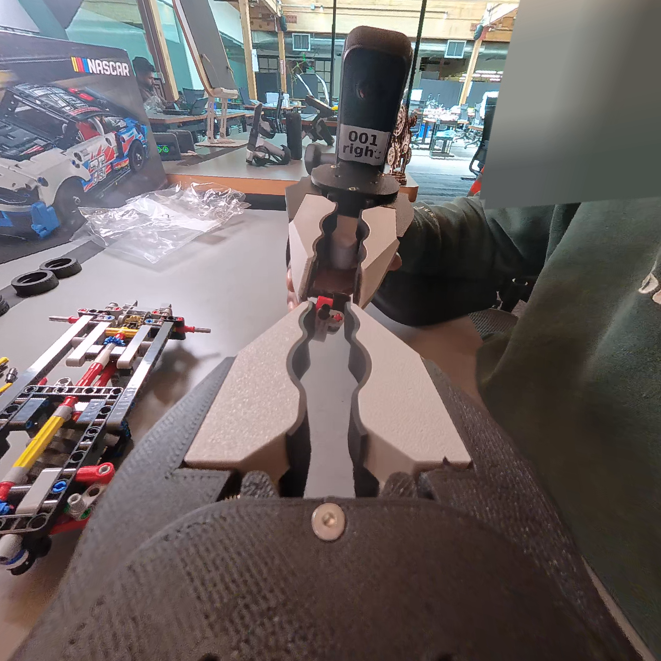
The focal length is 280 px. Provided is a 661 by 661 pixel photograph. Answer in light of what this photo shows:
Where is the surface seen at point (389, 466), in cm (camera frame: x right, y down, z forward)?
(1.4, 3.3, 6.7)

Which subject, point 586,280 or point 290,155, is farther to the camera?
point 290,155

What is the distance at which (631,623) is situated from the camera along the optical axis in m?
0.145

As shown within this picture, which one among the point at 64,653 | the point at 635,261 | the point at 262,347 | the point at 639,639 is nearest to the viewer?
the point at 64,653

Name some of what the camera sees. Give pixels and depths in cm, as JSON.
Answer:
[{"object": "empty plastic bag", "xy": [160, 218], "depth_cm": 50.5}, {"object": "long lego car chassis", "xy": [88, 387], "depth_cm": 19.0}, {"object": "grey table", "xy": [221, 283], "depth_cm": 39.9}]

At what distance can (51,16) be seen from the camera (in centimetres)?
44.4

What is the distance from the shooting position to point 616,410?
169mm

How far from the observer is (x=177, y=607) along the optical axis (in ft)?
0.133

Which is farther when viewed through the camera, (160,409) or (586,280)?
(160,409)

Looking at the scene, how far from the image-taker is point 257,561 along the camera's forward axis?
4.5 cm

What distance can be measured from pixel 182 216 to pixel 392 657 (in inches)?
24.47

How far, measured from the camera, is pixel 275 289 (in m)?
0.390

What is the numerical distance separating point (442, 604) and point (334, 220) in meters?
0.204

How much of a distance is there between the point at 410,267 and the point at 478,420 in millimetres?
311

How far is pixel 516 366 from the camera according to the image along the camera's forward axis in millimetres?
234

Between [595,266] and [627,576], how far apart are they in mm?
190

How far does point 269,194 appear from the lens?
25.23 inches

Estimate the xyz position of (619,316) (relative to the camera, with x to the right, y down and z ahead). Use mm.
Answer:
(186, -9, 180)
